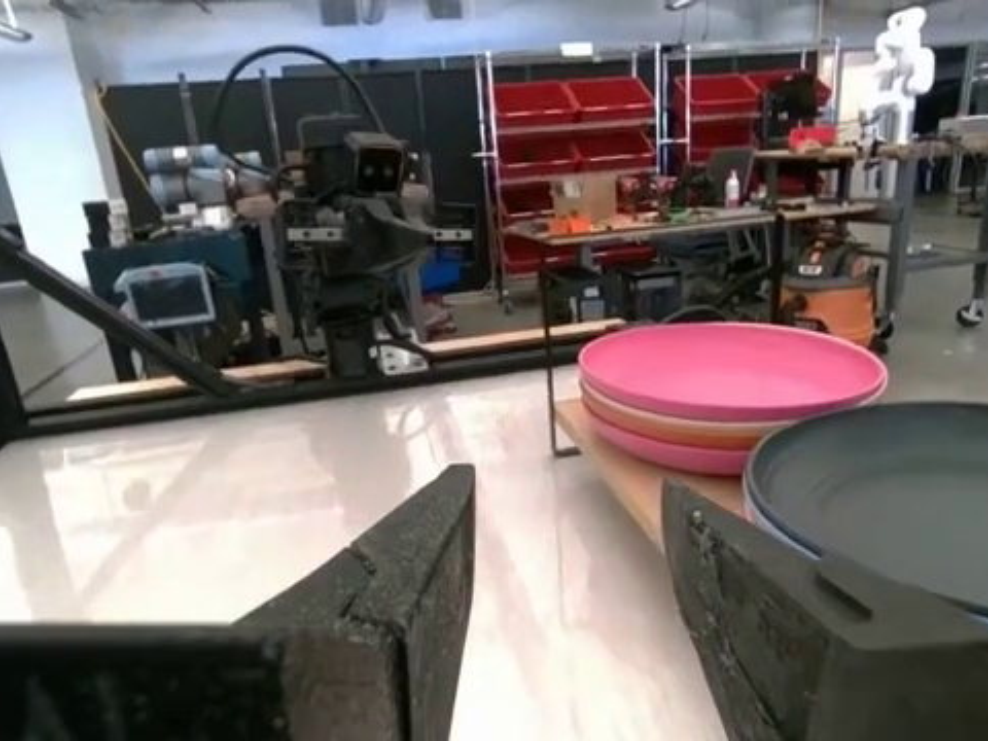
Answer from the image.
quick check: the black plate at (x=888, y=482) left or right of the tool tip Right.
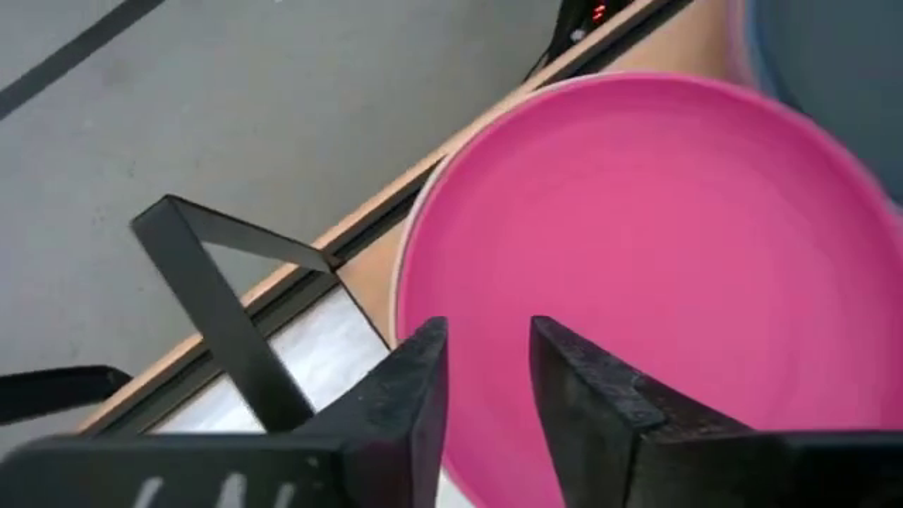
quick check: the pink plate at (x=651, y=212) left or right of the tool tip Right.
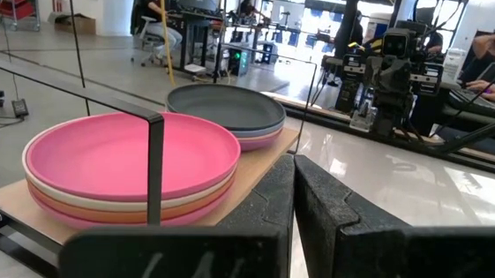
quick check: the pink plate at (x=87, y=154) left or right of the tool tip Left.
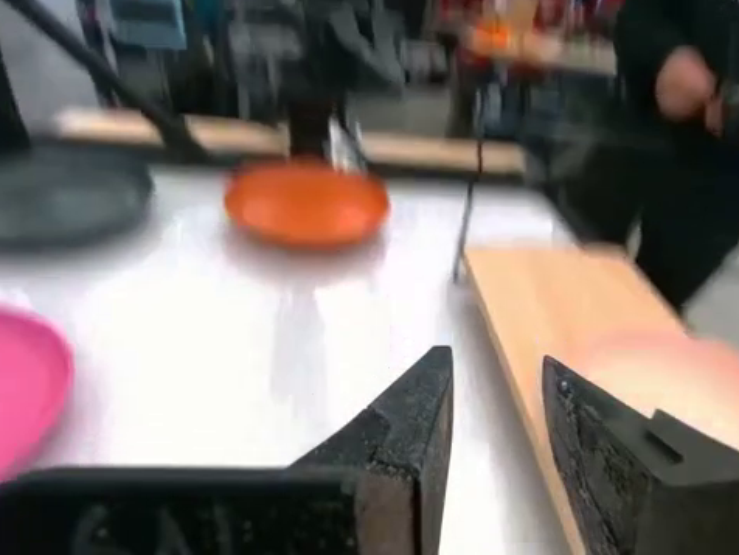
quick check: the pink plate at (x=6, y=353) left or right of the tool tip Left.
